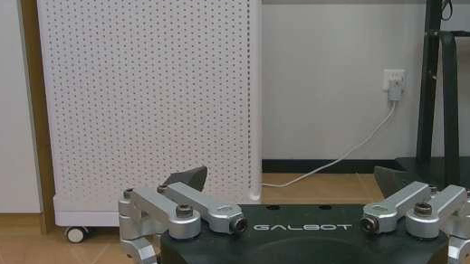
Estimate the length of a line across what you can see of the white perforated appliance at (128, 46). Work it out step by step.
Real size ≈ 54.5 cm
Opposite edges: (43, 48), (259, 45)
Size in pixels = sqrt((259 - 43)^2 + (48 - 45)^2) = 216 px
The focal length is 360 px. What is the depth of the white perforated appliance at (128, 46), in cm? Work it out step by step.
Distance = focal length * real size / size in pixels = 360 * 54.5 / 216 = 90.8 cm
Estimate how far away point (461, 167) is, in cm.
130.3
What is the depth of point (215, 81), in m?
0.90
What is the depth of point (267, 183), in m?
1.36
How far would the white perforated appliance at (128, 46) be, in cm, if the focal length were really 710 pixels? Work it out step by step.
Distance = focal length * real size / size in pixels = 710 * 54.5 / 216 = 179.1 cm
